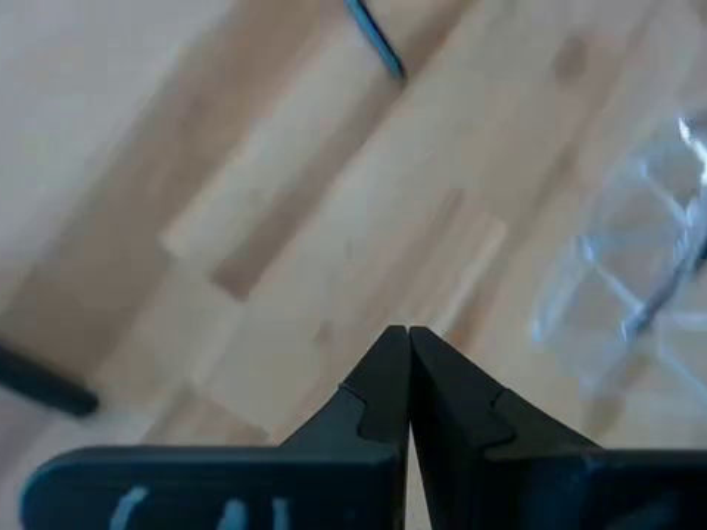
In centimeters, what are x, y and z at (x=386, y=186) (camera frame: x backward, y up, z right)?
(-23.7, 3.9, 1.7)

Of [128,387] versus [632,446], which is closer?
[128,387]

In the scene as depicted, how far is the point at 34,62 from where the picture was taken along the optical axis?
196 millimetres

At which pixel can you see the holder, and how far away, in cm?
(693, 265), 29.0 cm

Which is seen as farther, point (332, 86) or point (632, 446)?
point (632, 446)

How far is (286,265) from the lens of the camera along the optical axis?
0.723 ft

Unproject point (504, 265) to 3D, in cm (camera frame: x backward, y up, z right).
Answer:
(-25.4, 0.0, 8.1)

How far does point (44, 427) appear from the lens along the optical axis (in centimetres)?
18.9

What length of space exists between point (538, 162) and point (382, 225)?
0.102 metres

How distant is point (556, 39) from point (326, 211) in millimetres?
175

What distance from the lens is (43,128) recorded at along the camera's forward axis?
0.641ft

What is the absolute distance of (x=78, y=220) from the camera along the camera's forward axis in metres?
0.197

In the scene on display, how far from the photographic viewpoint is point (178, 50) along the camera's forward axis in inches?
8.36

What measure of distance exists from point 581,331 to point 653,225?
3.32 inches

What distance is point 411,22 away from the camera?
9.71 inches

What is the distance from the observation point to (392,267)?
9.26 inches

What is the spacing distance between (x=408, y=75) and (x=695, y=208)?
0.675 ft

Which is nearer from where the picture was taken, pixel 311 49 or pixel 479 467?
pixel 479 467
